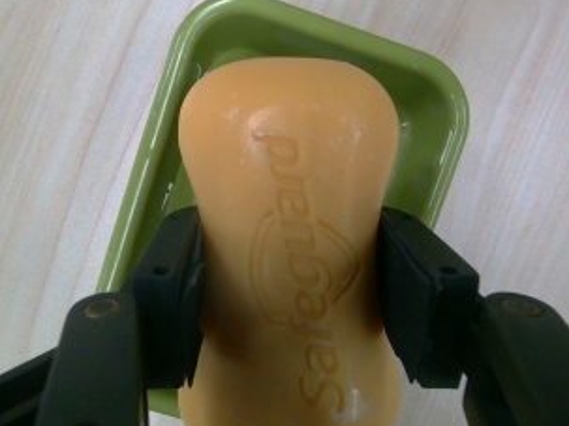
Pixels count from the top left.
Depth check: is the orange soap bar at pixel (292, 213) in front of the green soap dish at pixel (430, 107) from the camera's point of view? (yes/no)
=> yes
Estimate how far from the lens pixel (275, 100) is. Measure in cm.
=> Pixel (275, 100) sits about 8.0 cm away.
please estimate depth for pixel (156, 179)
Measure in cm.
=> Maybe 12.2 cm.
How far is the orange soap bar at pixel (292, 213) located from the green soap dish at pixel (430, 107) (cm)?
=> I'd say 7.6 cm.
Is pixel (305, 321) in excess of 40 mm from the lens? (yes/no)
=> yes
